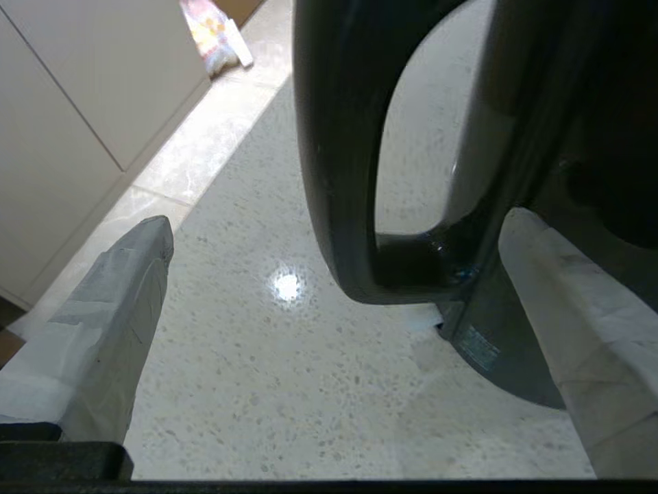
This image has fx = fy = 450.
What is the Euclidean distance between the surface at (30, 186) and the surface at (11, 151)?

About 11.1 cm apart.

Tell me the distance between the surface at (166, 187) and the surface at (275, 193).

I'd say 127.5 cm.

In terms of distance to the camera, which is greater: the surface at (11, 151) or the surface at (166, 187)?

It's the surface at (166, 187).

